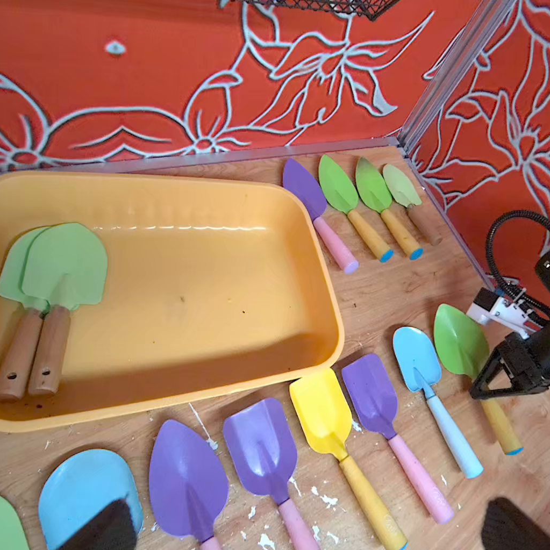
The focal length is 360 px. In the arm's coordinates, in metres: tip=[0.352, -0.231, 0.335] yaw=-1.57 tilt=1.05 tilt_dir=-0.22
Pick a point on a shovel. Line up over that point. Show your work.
Shovel: at (258, 437)
Where the gripper would land: (191, 534)
Error right in the image ≈ 0.057 m
Error up in the image ≈ 0.085 m
Image right, in the arm's axes = (cos(yaw), sin(yaw)) = (cos(-1.57), sin(-1.57)) = (0.001, -1.000)
Image up, in the arm's axes = (-sin(yaw), cos(yaw)) = (1.000, 0.001)
Move = error right × image right + error up × image up = 0.057 × (0.001, -1.000) + 0.085 × (1.000, 0.001) = (0.085, -0.057) m
New position = tip + move = (0.352, -0.231) + (0.085, -0.057) = (0.437, -0.288) m
Distance to move = √(0.085² + (-0.057)²) = 0.102 m
Lined up before the move (within 0.02 m)? 0.102 ≥ 0.02, so no
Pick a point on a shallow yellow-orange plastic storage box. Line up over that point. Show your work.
Shallow yellow-orange plastic storage box: at (215, 316)
Where the gripper would land: (191, 534)
Error right in the image ≈ -0.004 m
Error up in the image ≈ 0.220 m
Image right, in the arm's axes = (cos(yaw), sin(yaw)) = (cos(-1.57), sin(-1.57)) = (0.001, -1.000)
Image up, in the arm's axes = (-sin(yaw), cos(yaw)) = (1.000, 0.001)
Move = error right × image right + error up × image up = -0.004 × (0.001, -1.000) + 0.220 × (1.000, 0.001) = (0.220, 0.004) m
New position = tip + move = (0.352, -0.231) + (0.220, 0.004) = (0.572, -0.227) m
Distance to move = √(0.220² + 0.004²) = 0.220 m
Lined up before the move (within 0.02 m)? 0.220 ≥ 0.02, so no
